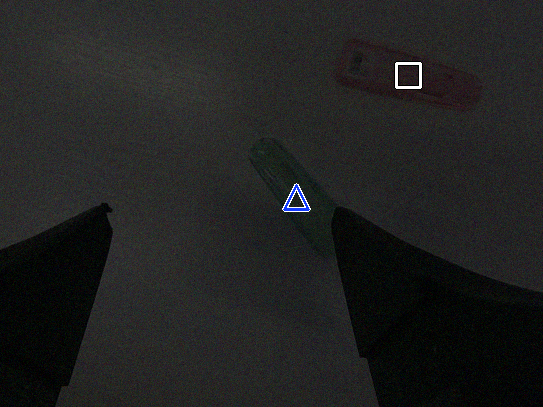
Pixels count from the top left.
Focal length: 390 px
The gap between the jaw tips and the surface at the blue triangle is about 10.1 cm.
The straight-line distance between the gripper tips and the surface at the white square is 14.8 cm.
